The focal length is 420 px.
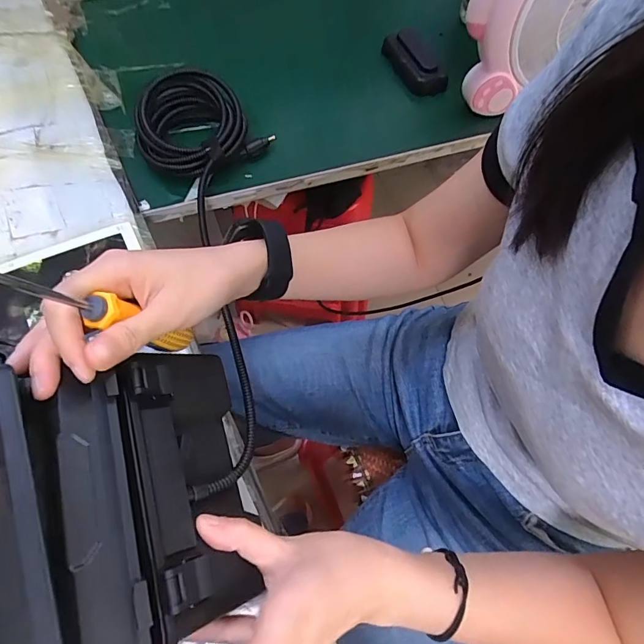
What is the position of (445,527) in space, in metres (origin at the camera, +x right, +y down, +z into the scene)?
(0.134, 0.222, 0.454)

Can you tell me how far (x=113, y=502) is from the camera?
0.725 feet

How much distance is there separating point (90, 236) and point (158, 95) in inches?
6.97

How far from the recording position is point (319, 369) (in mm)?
566

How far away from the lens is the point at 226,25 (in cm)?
66.0

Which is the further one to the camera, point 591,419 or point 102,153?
point 102,153

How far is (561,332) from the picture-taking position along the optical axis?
25.4cm

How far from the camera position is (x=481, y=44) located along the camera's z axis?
46.0 cm

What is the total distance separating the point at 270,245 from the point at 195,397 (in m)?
0.125

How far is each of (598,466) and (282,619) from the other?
197 mm

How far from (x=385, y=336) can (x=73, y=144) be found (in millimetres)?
429

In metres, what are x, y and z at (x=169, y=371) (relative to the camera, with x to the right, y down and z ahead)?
(-0.100, 0.033, 0.275)

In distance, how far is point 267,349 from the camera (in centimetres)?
58.1

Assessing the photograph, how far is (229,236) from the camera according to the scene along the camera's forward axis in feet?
1.062

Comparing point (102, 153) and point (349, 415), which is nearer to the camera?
point (102, 153)

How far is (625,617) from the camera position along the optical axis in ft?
0.920

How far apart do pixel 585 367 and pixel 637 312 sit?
46 millimetres

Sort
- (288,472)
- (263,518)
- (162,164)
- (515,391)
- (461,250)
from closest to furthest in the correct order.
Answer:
(515,391) → (263,518) → (461,250) → (162,164) → (288,472)

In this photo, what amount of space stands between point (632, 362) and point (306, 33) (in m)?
0.745

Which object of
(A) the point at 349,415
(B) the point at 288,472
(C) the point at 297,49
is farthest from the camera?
(B) the point at 288,472

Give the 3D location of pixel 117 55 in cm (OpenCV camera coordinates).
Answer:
(-30.0, -39.2, 62.0)

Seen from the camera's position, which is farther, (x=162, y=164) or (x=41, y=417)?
(x=162, y=164)

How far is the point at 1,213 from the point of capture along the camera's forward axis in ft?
1.392
